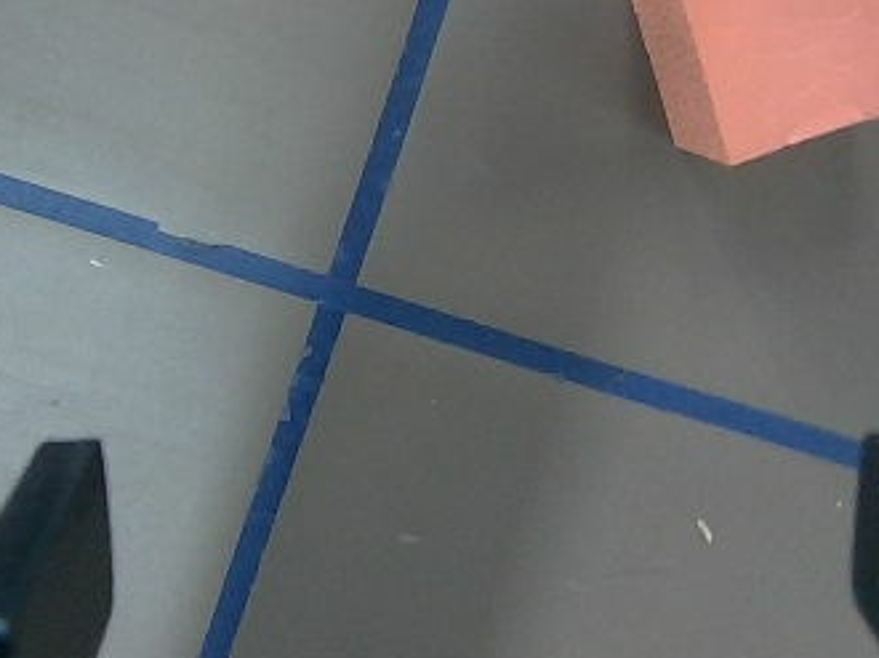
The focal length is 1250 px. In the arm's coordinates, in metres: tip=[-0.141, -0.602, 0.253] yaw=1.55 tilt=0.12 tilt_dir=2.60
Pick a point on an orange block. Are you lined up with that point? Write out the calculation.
Orange block: pixel (779, 33)
Going straight down, the gripper lands at: (398, 196)
Error right in the image ≈ 0.107 m
Error up in the image ≈ 0.053 m
Image right, in the arm's axes = (cos(yaw), sin(yaw)) = (cos(1.55), sin(1.55)) = (0.021, 1.000)
Image up, in the arm's axes = (-sin(yaw), cos(yaw)) = (-1.000, 0.021)
Move = error right × image right + error up × image up = 0.107 × (0.021, 1.000) + 0.053 × (-1.000, 0.021) = (-0.051, 0.108) m
Target = tip + move = (-0.141, -0.602) + (-0.051, 0.108) = (-0.192, -0.494) m
Distance to move = √((-0.051)² + 0.108²) = 0.119 m
Lined up (within 0.02 m)? 0.119 ≥ 0.02, so no
